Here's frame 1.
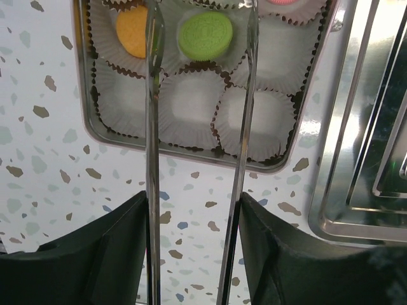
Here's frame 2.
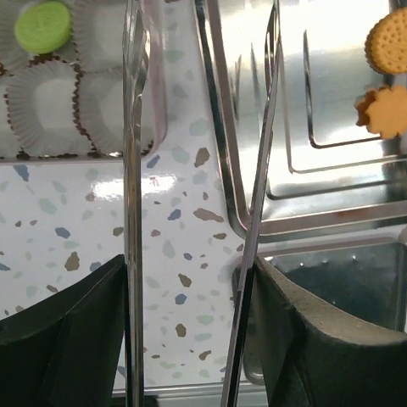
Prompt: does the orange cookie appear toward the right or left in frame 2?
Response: Right

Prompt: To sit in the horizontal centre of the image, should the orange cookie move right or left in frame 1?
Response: Right

